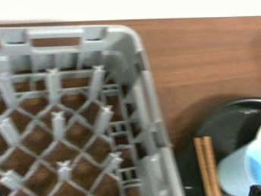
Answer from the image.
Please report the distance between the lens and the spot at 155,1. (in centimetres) about 45.1 centimetres
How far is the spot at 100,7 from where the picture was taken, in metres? about 0.430 metres
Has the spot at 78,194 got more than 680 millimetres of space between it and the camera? no
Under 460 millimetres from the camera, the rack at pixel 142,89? yes
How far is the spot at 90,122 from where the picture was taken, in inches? about 14.0 inches
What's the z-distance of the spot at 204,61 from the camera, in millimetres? about 471 millimetres
